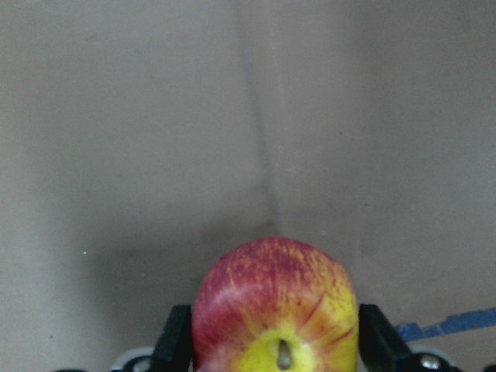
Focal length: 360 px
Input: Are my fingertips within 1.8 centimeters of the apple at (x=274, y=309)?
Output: No.
